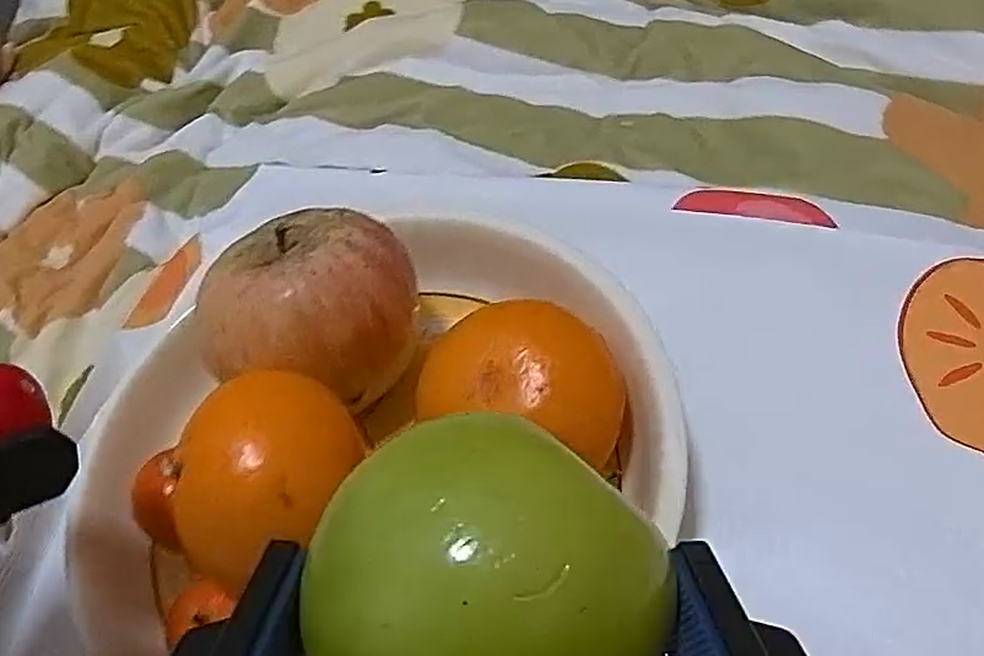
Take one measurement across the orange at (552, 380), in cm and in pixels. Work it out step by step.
True size ≈ 5.5 cm
Edges: (433, 344), (625, 402)
Apparent size = √((625 - 433)² + (402 - 344)²) = 201 px
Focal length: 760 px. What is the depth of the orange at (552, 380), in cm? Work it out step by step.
Depth = focal length × true size / apparent size = 760 × 5.5 / 201 = 20.8 cm
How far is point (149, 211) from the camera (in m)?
0.72
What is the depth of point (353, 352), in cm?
21.2
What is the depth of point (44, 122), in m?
0.79
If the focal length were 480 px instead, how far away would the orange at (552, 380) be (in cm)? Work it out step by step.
Depth = focal length × true size / apparent size = 480 × 5.5 / 201 = 13.1 cm
